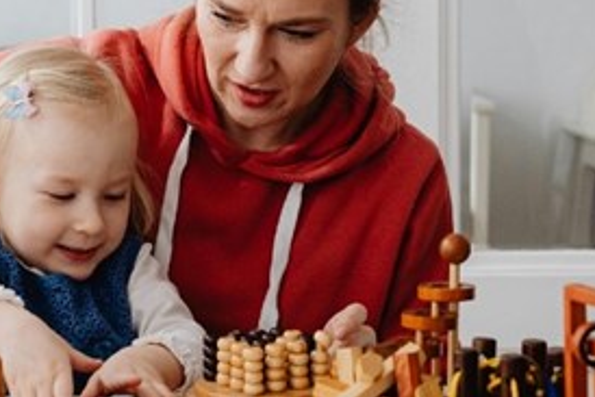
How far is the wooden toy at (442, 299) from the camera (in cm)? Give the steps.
Endpoints: (462, 234), (427, 373)
Physical size ≈ 11.6 cm
Apparent size = √((462 - 427)² + (373 - 234)²) = 143 px
Focal length ≈ 1620 px
Distance from the camera = focal length × physical size / apparent size = 1620 × 11.6 / 143 = 131.4 cm
